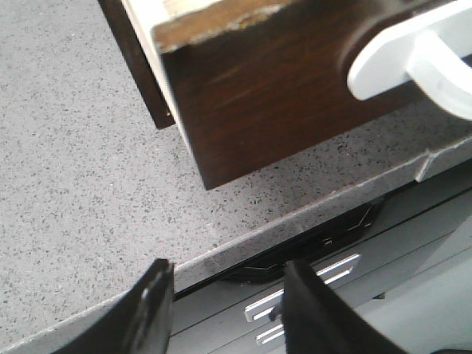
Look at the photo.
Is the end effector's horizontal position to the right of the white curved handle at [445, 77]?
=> No
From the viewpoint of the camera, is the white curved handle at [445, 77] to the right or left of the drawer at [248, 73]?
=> Right
